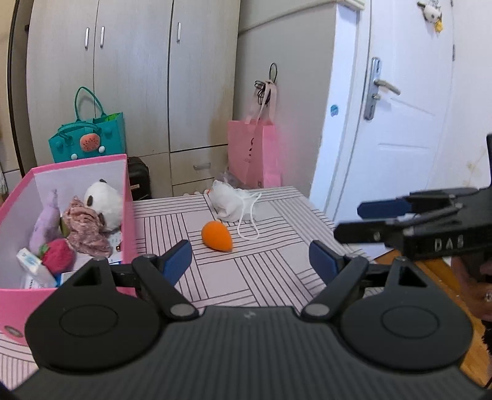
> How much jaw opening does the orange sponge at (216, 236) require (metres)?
My estimate is 0.043m.
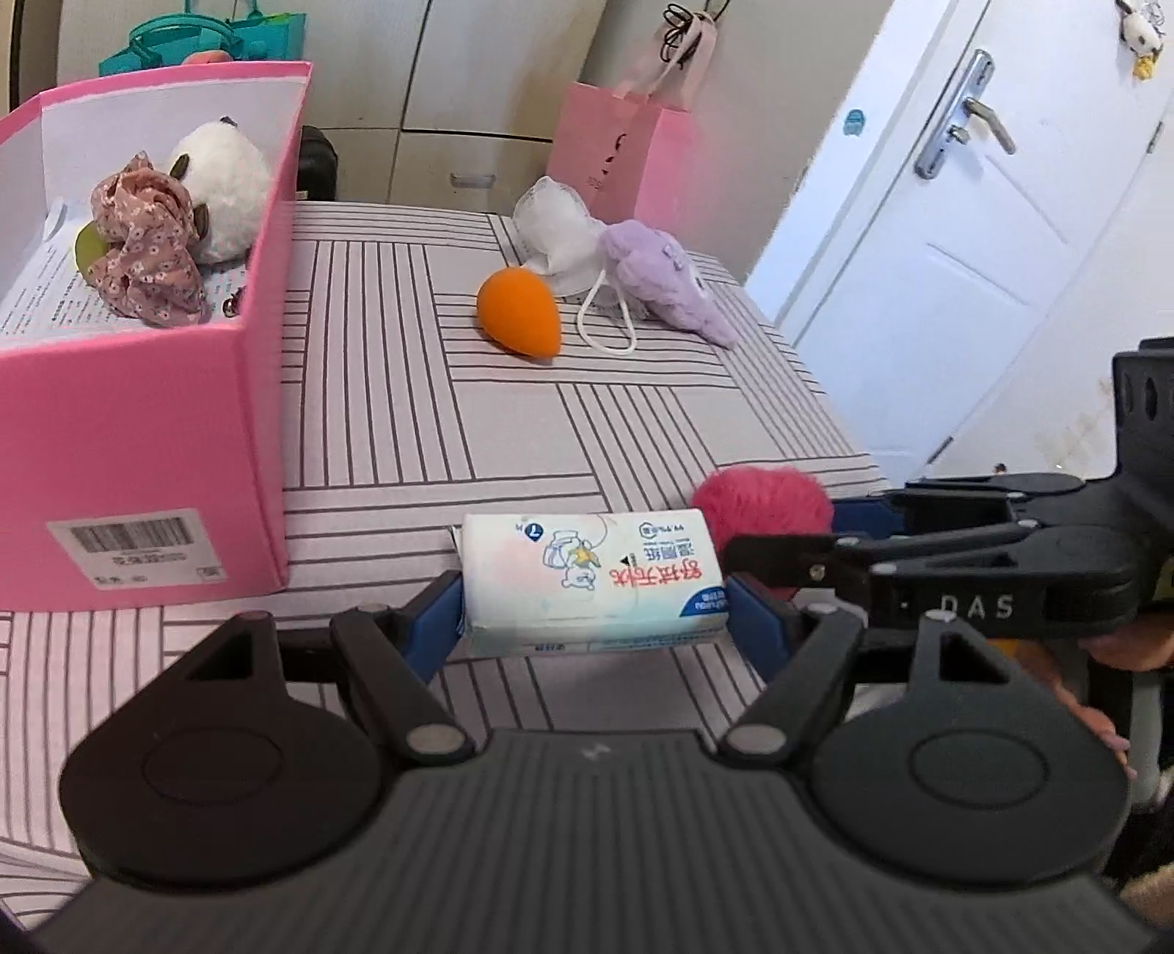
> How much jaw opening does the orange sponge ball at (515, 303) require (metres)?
My estimate is 0.042m.
